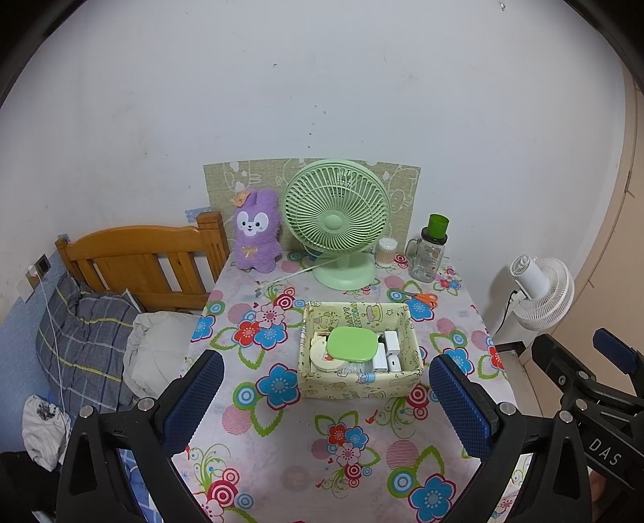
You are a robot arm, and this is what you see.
[INFO] camera depth of the wooden bed headboard near column 141, row 261 (meters): 0.734
[INFO] the purple plush rabbit near column 257, row 233 observed depth (meters): 0.617
[INFO] the cotton swab jar near column 387, row 252 distance to camera (meters): 0.674
[INFO] camera-nearest of the green desk fan near column 336, row 221 and the spot at pixel column 296, row 276: green desk fan near column 336, row 221
[INFO] distance from camera to the yellow cartoon-print storage box near column 358, row 384 (meters): 0.356
[INFO] the wooden bed headboard near column 141, row 261 distance from the yellow cartoon-print storage box near column 358, row 384 (meters): 0.858
[INFO] the green lidded case near column 350, row 344 distance from viewpoint (meters): 0.436
